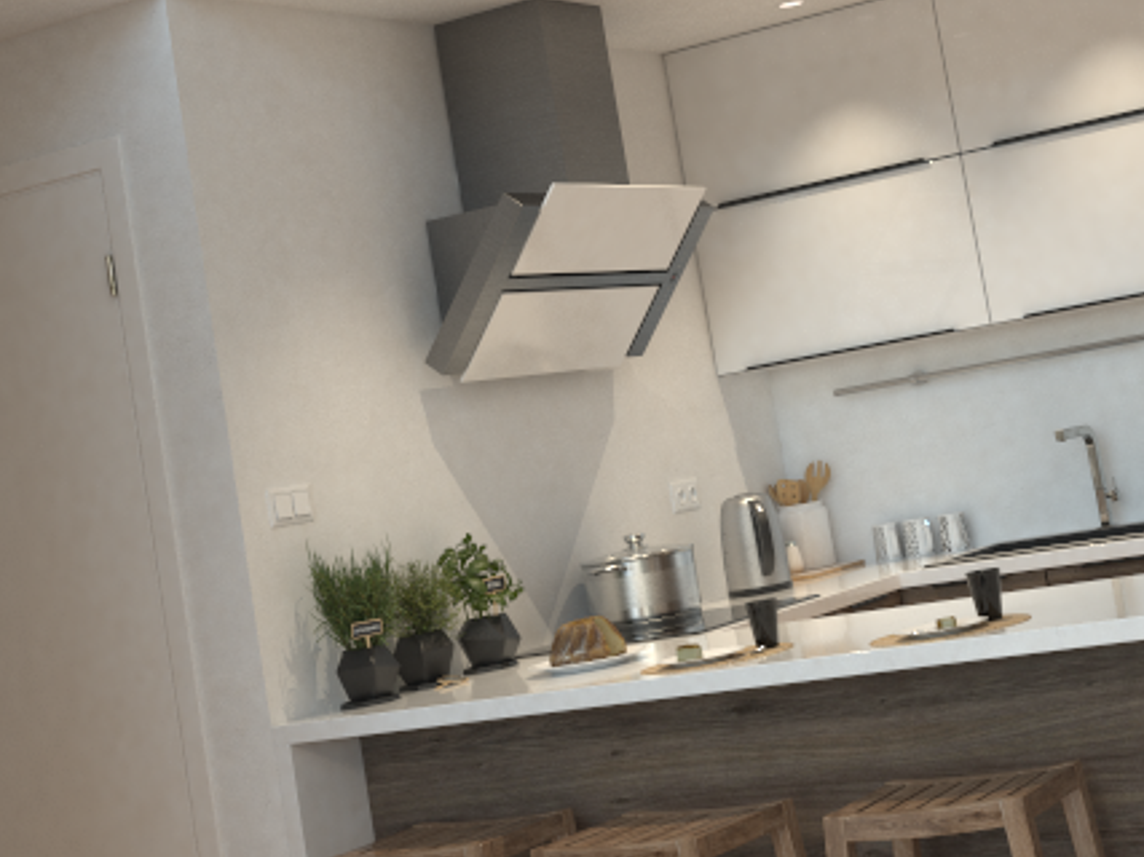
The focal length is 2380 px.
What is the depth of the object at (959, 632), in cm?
439.1
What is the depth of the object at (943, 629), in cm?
435.1
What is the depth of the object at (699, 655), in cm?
461.4
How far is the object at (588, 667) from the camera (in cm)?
497.4
